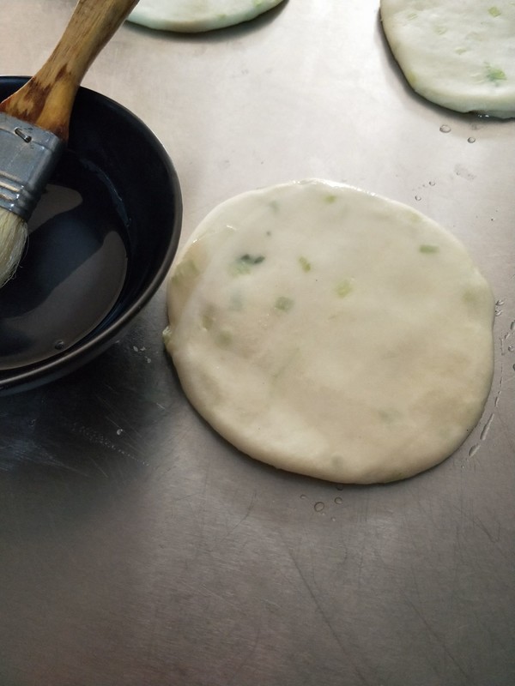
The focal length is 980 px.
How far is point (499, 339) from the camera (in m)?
0.39
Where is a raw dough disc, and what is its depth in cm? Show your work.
Position in the image: (331, 331)
Edges: (177, 261), (483, 403)
Size in the image = √((483 − 177)² + (403 − 261)²) = 337 px
Physical size ≈ 12.7 cm
Distance from the camera = focal length × physical size / size in the image = 980 × 12.7 / 337 = 36.9 cm
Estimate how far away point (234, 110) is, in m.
0.45
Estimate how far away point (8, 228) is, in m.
0.34
